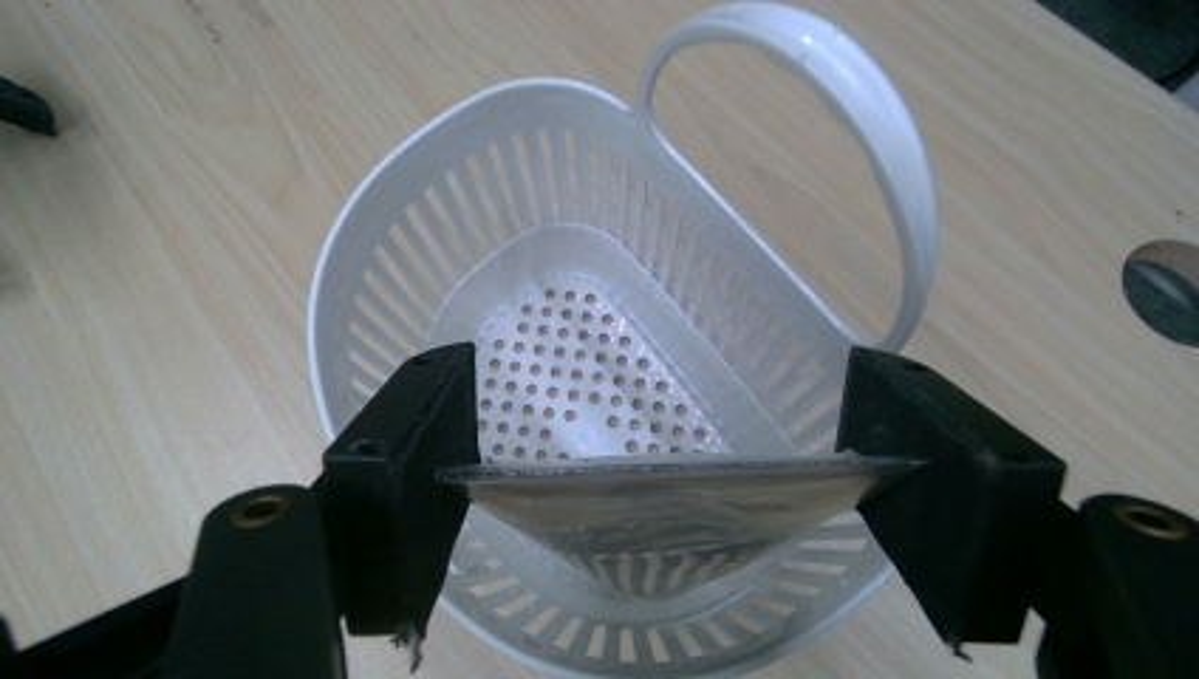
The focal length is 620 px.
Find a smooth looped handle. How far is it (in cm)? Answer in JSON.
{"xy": [801, 41], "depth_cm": 10.7}
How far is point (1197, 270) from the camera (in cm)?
26.8
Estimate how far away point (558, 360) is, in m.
0.25
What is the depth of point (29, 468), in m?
0.24
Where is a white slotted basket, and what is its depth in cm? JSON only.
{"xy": [535, 236], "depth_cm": 24.1}
